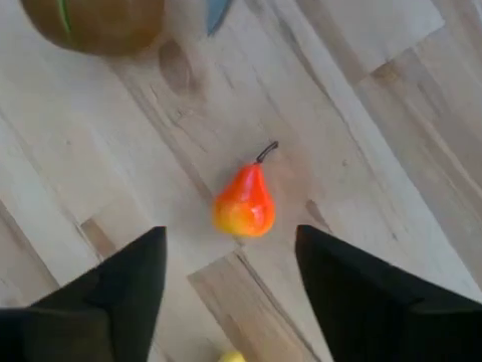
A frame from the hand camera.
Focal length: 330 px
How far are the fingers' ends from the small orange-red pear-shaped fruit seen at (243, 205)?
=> 0.054 m
